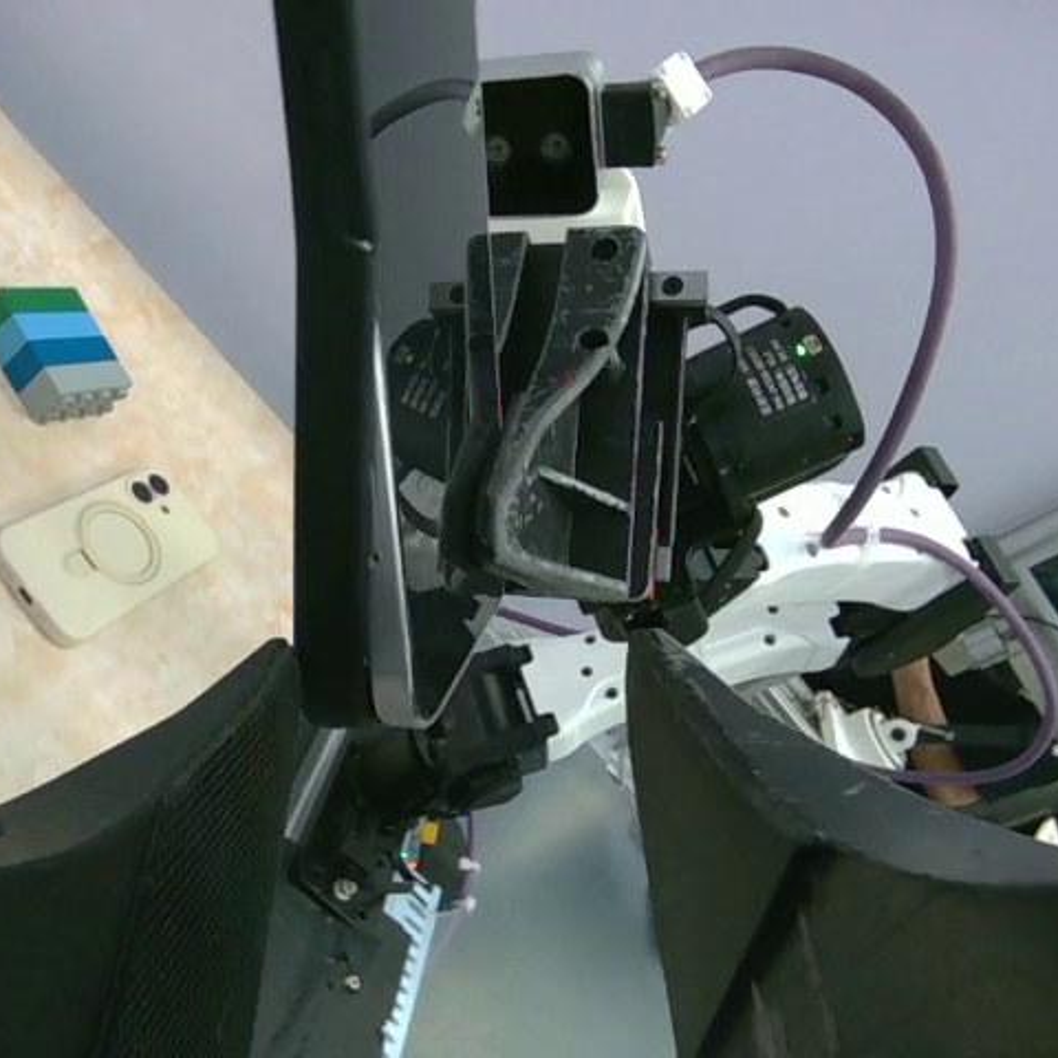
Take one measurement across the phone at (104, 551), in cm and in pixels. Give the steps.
Real size ≈ 7.5 cm
Edges: (71, 499), (138, 605)
Apparent size = √((138 - 71)² + (605 - 499)²) = 125 px
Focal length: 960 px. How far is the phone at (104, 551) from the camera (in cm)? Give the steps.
Depth = focal length × real size / apparent size = 960 × 7.5 / 125 = 57.6 cm
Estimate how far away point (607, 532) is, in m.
0.25
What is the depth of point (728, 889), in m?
0.09
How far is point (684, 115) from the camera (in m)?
0.29
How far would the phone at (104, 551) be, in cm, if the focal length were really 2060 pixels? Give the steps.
Depth = focal length × real size / apparent size = 2060 × 7.5 / 125 = 123.6 cm
